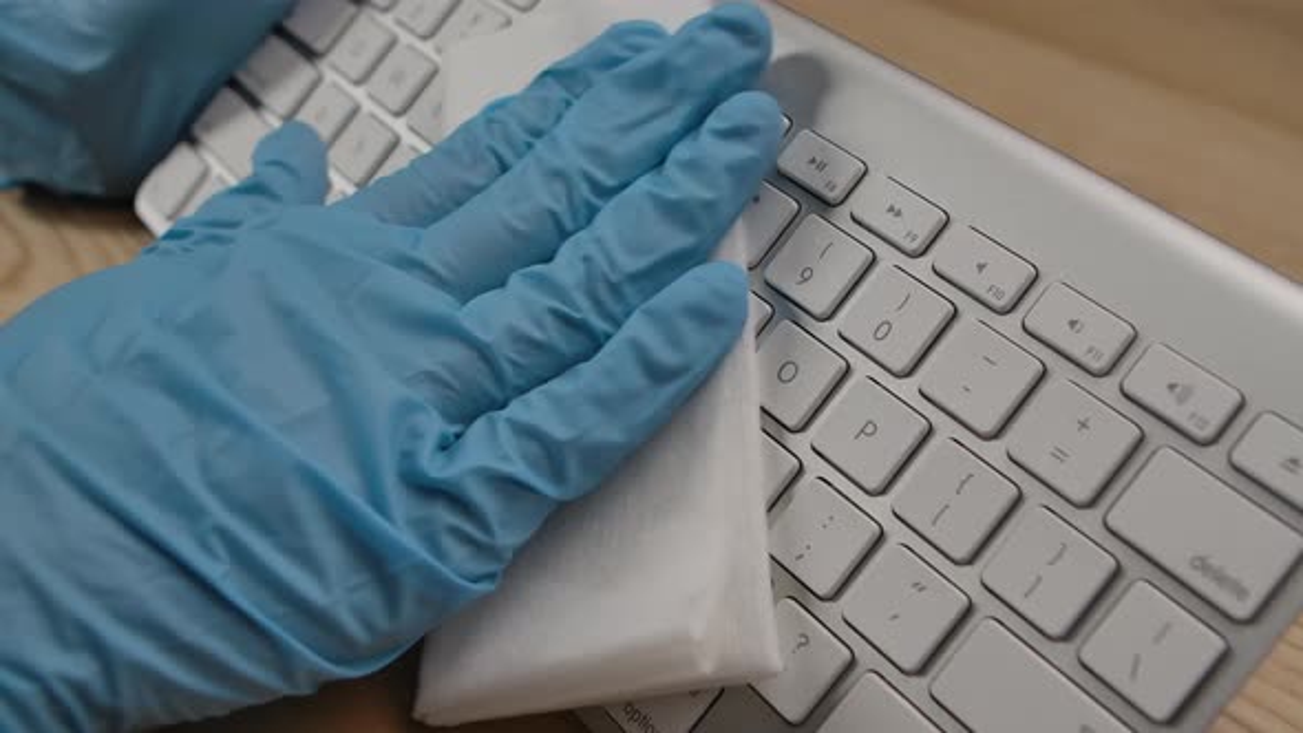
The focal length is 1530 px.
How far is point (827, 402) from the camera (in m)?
0.26
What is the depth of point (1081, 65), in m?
0.29
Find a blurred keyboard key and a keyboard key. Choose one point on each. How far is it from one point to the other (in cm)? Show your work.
Blurred keyboard key: at (802, 663), depth: about 24.5 cm
Keyboard key: at (1151, 652), depth: about 22.6 cm
Offset across the image: about 5.0 cm
Depth offset = 24.5 - 22.6 = 1.9 cm
Straight-line distance = sqrt(offset across the image^2 + depth offset^2) = sqrt(5.0^2 + 1.9^2) = 5.3 cm
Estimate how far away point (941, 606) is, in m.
0.24
